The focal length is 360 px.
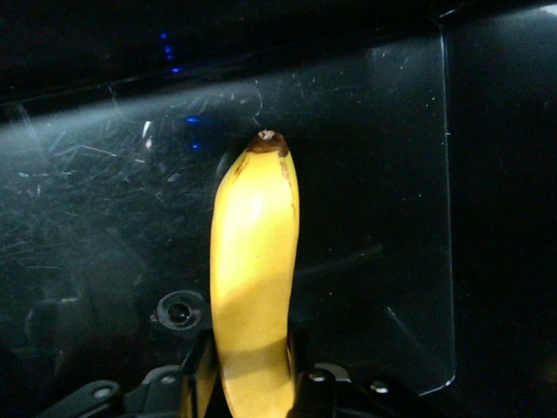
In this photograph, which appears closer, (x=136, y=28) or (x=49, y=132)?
(x=136, y=28)

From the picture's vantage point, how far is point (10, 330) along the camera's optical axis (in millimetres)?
160

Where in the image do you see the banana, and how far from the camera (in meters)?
[252,276], 0.130 meters

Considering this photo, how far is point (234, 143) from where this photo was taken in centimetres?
15.4

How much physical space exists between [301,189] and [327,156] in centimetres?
1.9

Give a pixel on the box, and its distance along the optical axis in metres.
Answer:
(410, 220), 0.184 metres

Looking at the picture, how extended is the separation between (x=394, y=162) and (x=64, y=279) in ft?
0.533

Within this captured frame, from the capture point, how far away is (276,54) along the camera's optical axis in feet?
0.481

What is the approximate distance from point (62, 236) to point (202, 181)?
0.065 meters

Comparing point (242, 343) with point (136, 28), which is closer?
point (136, 28)

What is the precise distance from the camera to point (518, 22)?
0.133 meters

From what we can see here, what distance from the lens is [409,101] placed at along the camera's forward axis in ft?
0.538

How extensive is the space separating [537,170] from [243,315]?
13.0 cm

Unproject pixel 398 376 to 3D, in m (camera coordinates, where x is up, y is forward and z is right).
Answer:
(-0.103, 0.215, 0.073)

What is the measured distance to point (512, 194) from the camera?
15.3 centimetres

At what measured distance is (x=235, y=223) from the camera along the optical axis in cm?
12.6

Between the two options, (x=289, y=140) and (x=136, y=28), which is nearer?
(x=136, y=28)

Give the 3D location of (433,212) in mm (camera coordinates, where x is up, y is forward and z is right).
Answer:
(-2, 185, 81)

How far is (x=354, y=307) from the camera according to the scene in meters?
0.194
